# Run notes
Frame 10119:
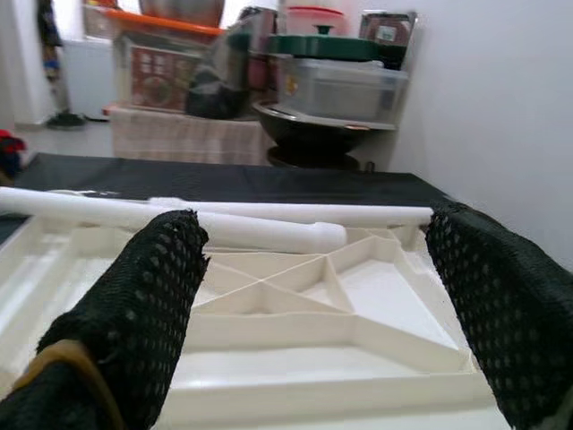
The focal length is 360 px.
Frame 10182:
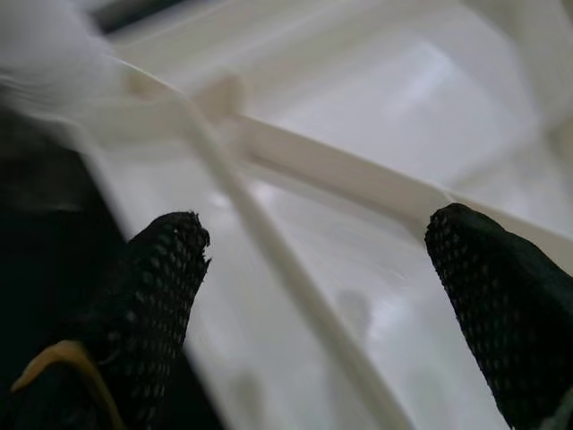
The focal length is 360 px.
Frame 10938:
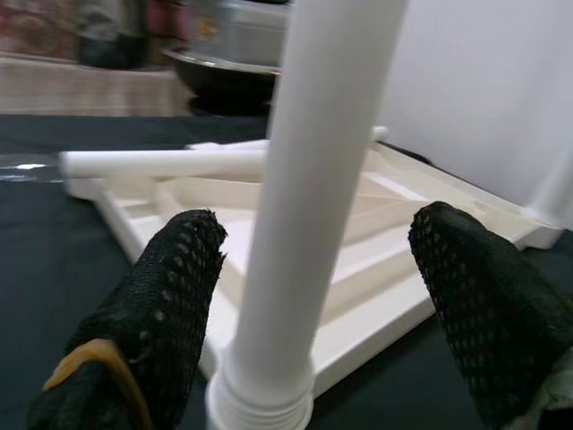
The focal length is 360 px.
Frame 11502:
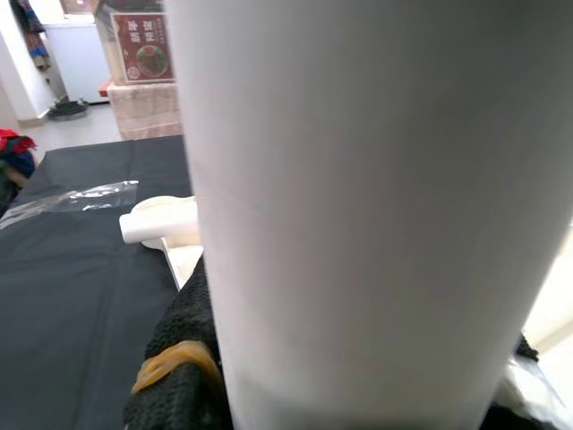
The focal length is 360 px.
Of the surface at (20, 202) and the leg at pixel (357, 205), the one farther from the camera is the surface at (20, 202).
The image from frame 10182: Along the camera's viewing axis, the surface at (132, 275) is 0.07 m out.
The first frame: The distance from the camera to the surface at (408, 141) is 0.88 m.
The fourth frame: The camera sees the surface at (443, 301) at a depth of 0.06 m.
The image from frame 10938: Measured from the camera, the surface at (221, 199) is 0.34 m away.
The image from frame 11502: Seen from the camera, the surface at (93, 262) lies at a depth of 0.34 m.
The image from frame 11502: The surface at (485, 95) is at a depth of 0.05 m.
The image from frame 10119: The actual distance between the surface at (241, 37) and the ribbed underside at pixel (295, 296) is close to 0.96 m.
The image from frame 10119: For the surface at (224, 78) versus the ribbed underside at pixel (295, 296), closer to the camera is the ribbed underside at pixel (295, 296).
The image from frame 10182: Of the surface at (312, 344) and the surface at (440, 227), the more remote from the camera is the surface at (312, 344).
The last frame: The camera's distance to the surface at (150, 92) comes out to 0.96 m.
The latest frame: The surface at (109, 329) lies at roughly 0.27 m from the camera.
